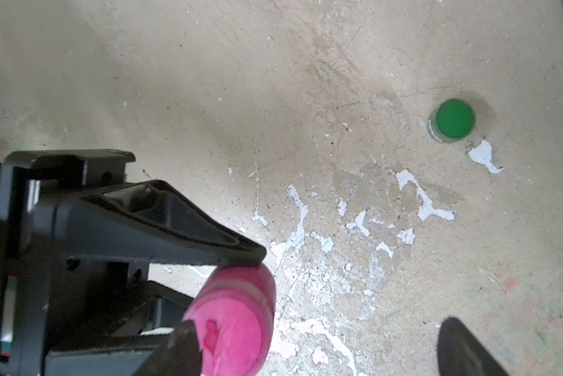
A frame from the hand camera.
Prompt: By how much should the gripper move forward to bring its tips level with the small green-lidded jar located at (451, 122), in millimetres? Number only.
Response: 199

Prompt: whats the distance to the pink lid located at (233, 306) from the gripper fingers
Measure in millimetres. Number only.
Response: 40

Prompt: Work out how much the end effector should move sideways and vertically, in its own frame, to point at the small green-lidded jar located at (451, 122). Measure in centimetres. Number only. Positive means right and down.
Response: (11.0, 2.2)

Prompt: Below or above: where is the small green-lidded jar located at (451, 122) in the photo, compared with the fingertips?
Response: above

